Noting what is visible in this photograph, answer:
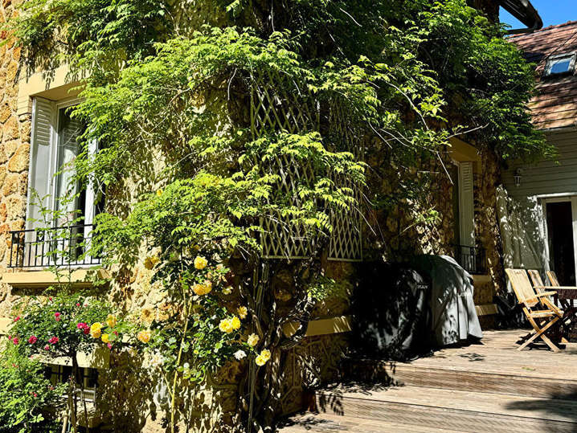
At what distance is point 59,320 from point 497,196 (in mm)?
7479

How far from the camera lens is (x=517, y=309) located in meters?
9.05

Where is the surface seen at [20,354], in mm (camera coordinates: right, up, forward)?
(-2148, -1111, 5004)

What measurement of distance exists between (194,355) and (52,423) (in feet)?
6.78

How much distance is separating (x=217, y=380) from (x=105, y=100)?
237cm

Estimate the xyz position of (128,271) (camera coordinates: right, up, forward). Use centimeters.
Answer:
(-139, -47, 530)

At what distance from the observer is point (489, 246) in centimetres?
944

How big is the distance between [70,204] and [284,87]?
107 inches

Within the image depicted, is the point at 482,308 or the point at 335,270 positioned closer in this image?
the point at 335,270

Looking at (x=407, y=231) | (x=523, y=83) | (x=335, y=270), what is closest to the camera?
(x=335, y=270)

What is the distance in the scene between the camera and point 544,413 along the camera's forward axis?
4114 mm

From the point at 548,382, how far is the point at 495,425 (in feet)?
2.36

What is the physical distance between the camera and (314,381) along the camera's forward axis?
5.46 m

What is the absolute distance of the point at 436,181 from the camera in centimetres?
805

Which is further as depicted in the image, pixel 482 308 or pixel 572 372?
pixel 482 308

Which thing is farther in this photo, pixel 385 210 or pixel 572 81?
pixel 572 81

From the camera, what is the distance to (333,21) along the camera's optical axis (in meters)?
5.17

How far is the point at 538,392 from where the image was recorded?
4547 millimetres

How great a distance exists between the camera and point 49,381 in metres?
5.40

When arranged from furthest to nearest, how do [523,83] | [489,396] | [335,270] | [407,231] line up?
[523,83]
[407,231]
[335,270]
[489,396]

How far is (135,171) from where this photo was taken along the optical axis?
17.2 feet

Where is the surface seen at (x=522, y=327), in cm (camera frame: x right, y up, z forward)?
(376, -178, 917)

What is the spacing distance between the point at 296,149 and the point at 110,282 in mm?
2186
